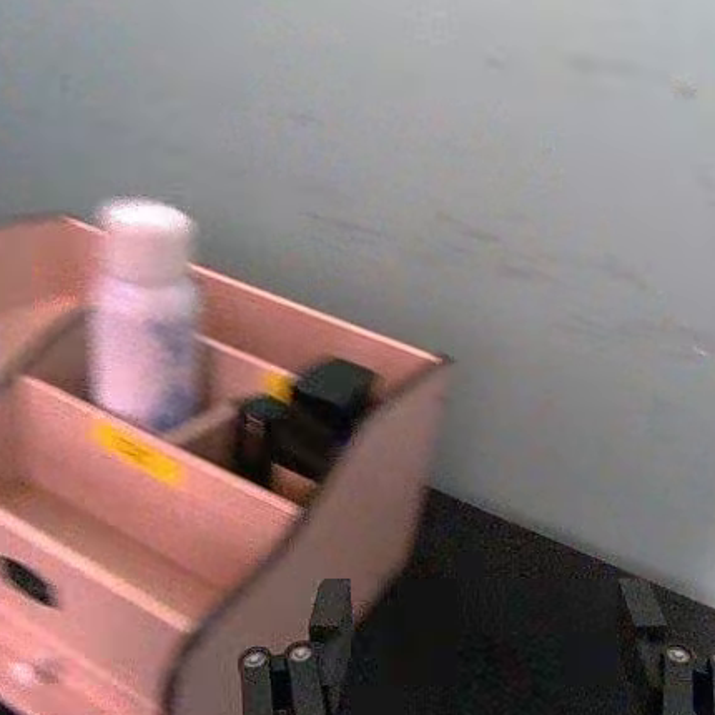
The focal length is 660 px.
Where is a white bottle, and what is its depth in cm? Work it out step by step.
Position in the image: (147, 320)
Endpoints: (92, 315), (198, 315)
Apparent size = 198 − 92 = 106 px
Actual size ≈ 4.4 cm
Depth = focal length × actual size ÷ apparent size = 660 × 4.4 ÷ 106 = 27.4 cm
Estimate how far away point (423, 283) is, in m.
0.443
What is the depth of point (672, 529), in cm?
43.5
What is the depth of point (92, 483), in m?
0.306
